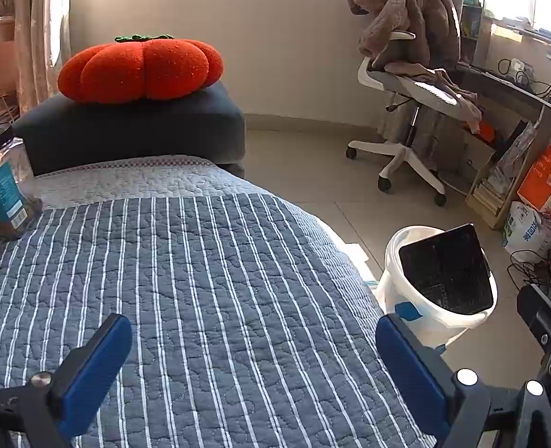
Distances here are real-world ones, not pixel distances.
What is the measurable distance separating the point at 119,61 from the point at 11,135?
0.737 feet

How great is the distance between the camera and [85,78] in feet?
1.261

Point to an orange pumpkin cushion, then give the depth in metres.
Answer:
(140, 69), 0.400 metres

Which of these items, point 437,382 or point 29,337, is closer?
point 437,382

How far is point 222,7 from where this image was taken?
1124mm

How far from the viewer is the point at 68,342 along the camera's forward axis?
21.9 centimetres

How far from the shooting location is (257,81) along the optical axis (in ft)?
4.663

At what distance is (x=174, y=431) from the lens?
184 mm

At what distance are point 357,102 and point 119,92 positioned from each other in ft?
5.102

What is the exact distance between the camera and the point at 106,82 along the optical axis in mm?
386

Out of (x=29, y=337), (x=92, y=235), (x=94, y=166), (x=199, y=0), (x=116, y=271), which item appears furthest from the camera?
(x=199, y=0)

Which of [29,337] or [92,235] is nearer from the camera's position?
[29,337]

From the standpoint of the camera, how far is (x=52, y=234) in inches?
12.77

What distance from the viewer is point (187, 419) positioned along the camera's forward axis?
196mm

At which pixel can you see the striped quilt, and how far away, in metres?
(194, 291), 0.308 metres

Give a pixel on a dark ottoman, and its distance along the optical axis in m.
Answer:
[133,126], 0.474 m

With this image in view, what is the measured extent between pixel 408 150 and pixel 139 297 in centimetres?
137.7

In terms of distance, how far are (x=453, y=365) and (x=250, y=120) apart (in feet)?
4.756

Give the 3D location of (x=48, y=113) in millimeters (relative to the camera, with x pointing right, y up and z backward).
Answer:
(-463, 239, -436)

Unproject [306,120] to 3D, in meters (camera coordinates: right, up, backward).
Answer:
(0.187, 0.604, -1.619)
